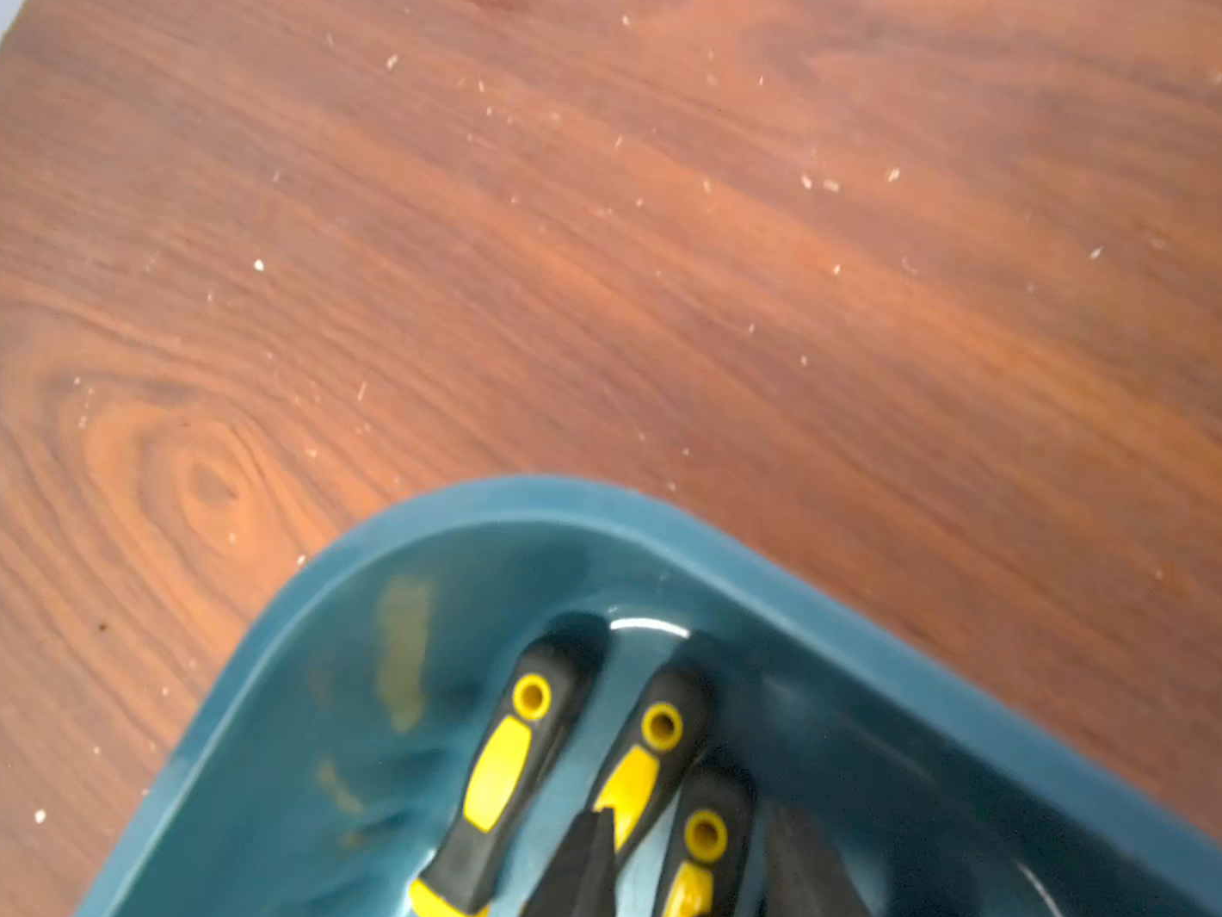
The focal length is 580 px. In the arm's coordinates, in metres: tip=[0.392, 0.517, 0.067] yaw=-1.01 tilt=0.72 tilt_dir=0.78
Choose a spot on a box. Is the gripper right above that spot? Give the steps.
Box: at (315, 799)
Spot straight below the gripper: (680, 809)
Offset right in the picture ≈ -0.067 m
Offset up in the picture ≈ 0.003 m
Picture right, in the arm's axes = (cos(yaw), sin(yaw)) = (cos(-1.01), sin(-1.01)) = (0.532, -0.847)
Picture up, in the arm's axes = (-sin(yaw), cos(yaw)) = (0.847, 0.532)
Move = offset right × picture right + offset up × picture up = -0.067 × (0.532, -0.847) + 0.003 × (0.847, 0.532) = (-0.033, 0.058) m
Target = tip + move = (0.392, 0.517) + (-0.033, 0.058) = (0.359, 0.575) m
Length of the move = √((-0.033)² + 0.058²) = 0.067 m
Lined up (within 0.02 m)? 0.067 ≥ 0.02, so no
